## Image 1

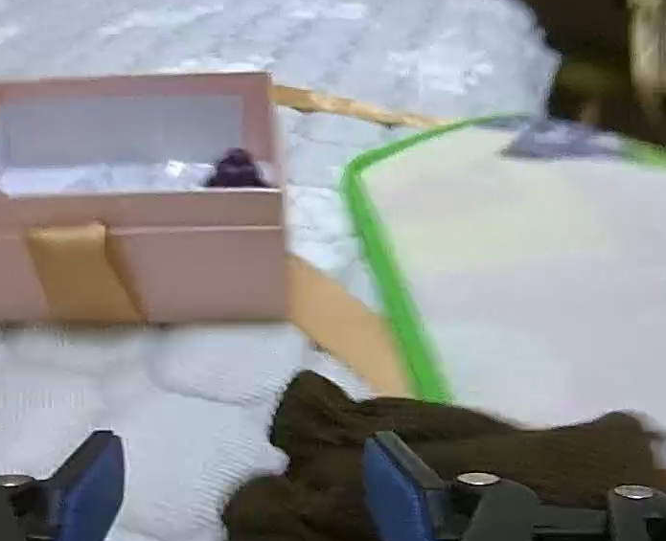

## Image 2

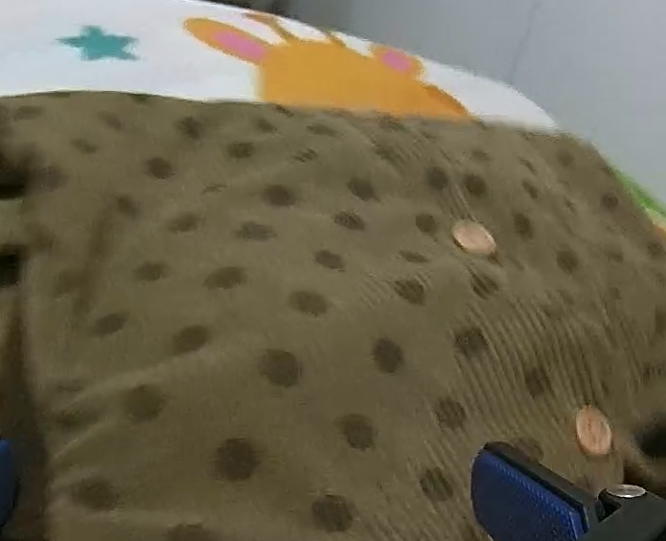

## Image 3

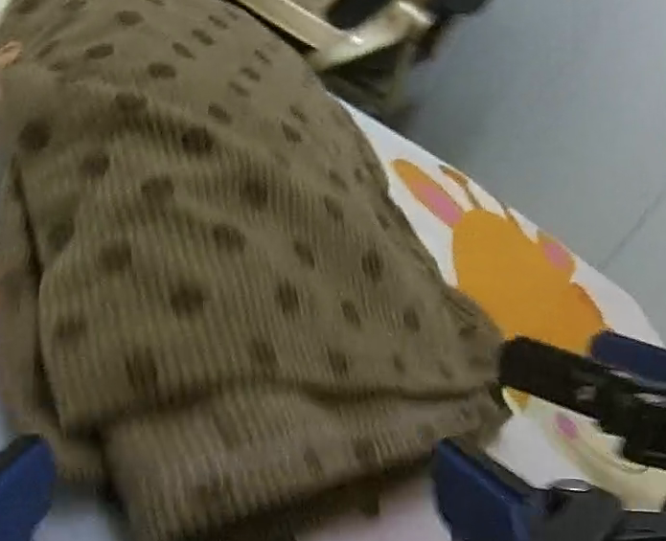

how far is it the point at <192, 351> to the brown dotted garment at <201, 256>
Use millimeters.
About 26 millimeters.
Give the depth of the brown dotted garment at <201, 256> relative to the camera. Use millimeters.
About 178 millimeters.
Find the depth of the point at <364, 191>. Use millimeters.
About 255 millimeters.
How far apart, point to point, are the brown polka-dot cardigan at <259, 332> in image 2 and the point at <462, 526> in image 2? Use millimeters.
About 66 millimeters.
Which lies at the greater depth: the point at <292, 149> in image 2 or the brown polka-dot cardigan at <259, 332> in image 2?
The point at <292, 149> in image 2.
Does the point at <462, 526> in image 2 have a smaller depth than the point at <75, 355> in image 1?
Yes.
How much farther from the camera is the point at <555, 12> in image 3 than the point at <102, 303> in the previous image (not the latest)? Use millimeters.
1174 millimeters.
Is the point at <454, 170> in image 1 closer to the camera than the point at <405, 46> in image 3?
Yes.
